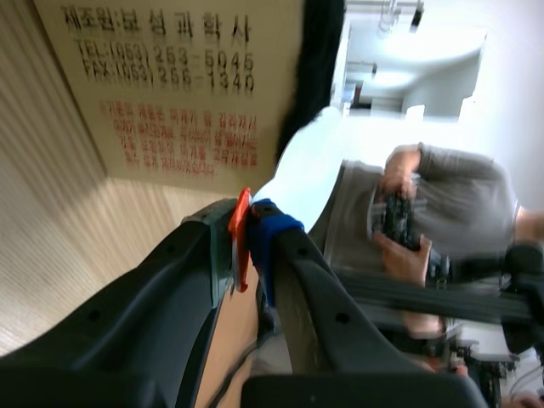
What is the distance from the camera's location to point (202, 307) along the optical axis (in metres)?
0.097

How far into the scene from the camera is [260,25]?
111mm

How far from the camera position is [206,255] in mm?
96

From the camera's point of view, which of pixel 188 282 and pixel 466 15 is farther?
pixel 466 15

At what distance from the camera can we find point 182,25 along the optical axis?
116mm

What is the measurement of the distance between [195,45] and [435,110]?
8.363 feet

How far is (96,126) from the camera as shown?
16.2cm

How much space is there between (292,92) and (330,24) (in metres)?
0.026

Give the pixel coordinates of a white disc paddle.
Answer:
(306, 166)

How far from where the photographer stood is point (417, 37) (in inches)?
86.54

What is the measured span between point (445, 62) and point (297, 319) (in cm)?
262.9

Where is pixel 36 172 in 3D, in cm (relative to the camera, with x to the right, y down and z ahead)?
(-11.0, -1.3, 15.0)

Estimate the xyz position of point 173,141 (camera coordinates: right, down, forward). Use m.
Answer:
(-0.048, -0.028, 0.154)

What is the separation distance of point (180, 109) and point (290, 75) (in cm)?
5.1

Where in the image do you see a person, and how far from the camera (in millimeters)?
[442, 217], 920 millimeters

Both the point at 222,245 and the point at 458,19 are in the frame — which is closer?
the point at 222,245

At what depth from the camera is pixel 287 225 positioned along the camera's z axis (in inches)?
4.02

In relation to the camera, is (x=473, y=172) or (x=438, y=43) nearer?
(x=473, y=172)

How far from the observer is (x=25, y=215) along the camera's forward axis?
5.80 inches
